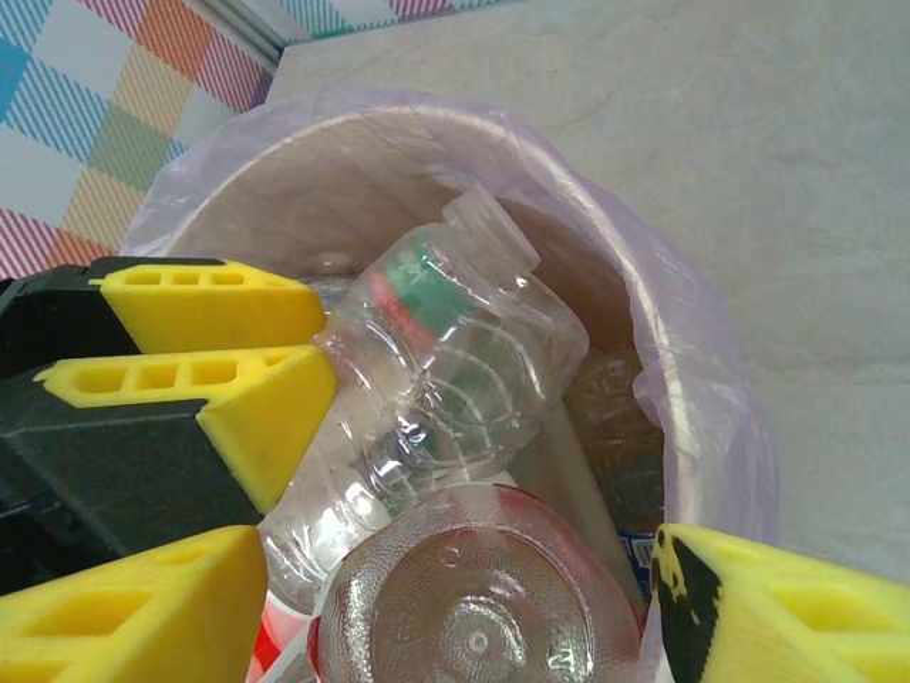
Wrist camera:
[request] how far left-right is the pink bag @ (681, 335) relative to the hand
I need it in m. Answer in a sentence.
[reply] Measured sideways from the fingers, the position of the pink bag @ (681, 335) is 0.053 m right.
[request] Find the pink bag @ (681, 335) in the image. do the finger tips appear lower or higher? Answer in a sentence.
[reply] The finger tips are lower in the image.
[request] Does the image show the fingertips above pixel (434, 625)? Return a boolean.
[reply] True.
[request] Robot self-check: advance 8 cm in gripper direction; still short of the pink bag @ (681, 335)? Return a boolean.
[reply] False
